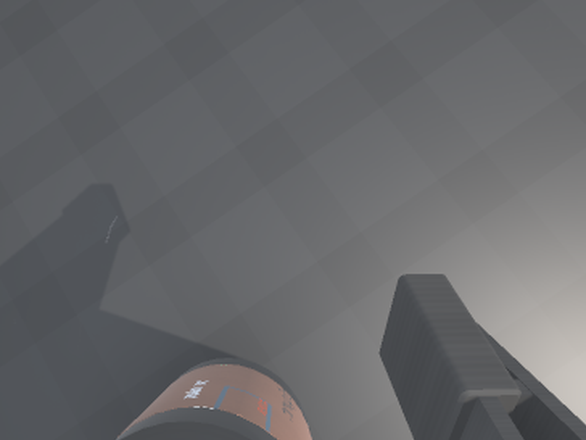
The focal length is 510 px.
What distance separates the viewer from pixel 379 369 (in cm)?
21.1

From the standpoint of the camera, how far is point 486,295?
0.215 m

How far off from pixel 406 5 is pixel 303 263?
0.120 metres

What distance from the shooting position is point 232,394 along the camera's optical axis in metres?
0.150

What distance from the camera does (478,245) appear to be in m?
0.217

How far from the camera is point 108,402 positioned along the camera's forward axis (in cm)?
20.6

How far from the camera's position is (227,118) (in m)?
0.220

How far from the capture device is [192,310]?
21.1 cm

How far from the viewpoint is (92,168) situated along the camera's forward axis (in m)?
0.216

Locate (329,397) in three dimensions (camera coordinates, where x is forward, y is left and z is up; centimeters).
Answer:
(20.9, -1.3, -6.8)

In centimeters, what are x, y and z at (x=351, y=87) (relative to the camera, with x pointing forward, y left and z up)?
(22.2, -2.4, 5.7)

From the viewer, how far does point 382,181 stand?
0.218 meters

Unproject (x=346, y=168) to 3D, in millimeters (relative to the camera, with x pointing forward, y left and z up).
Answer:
(219, -21, 22)
